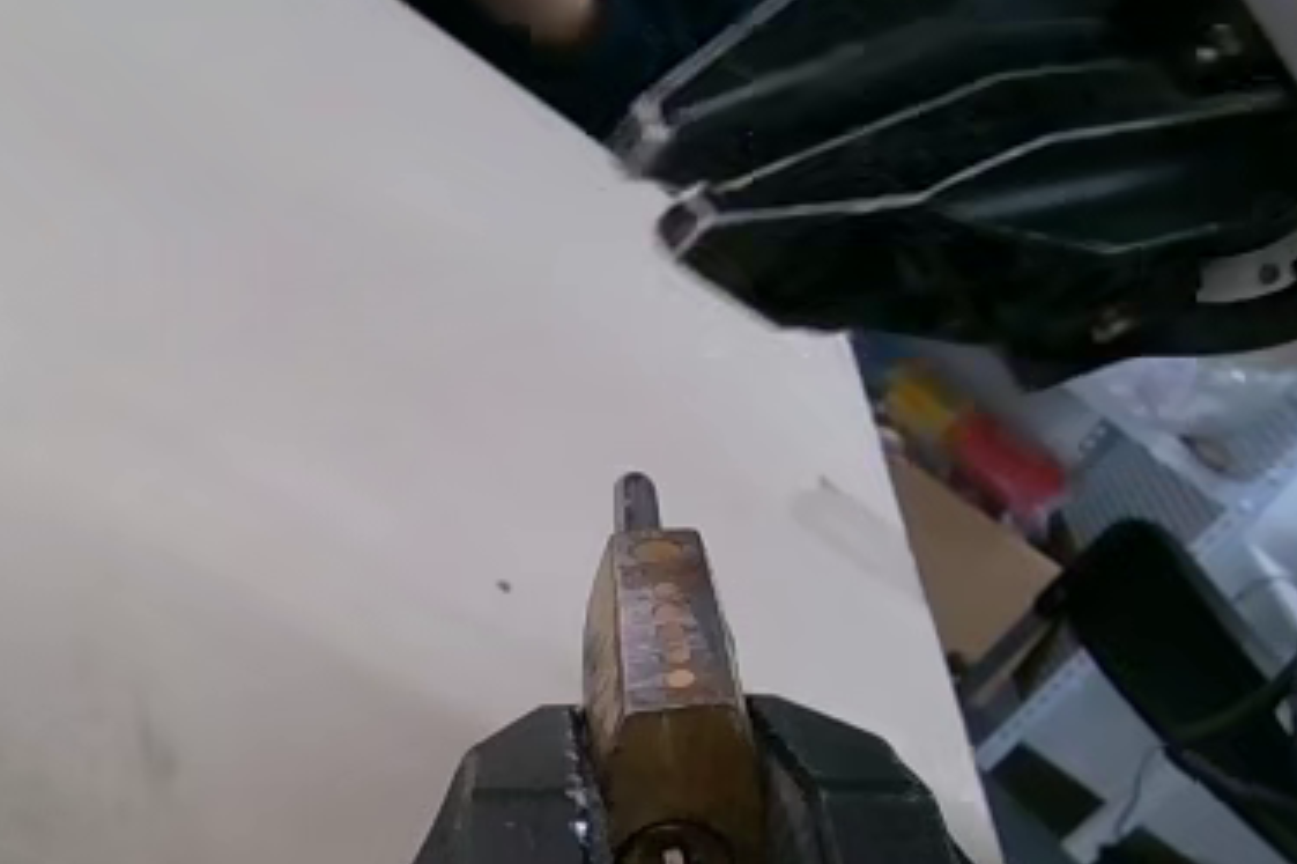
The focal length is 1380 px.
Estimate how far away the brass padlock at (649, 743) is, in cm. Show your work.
Actual size: about 1.0 cm
Edge pixels: (592, 752), (749, 729)
Size in the image = sqrt((749 - 592)^2 + (752 - 729)^2) = 159 px
Depth = focal length * actual size / size in the image = 1380 * 1.0 / 159 = 8.7 cm
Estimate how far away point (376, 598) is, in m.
0.26
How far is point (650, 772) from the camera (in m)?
0.09
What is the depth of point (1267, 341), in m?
0.15
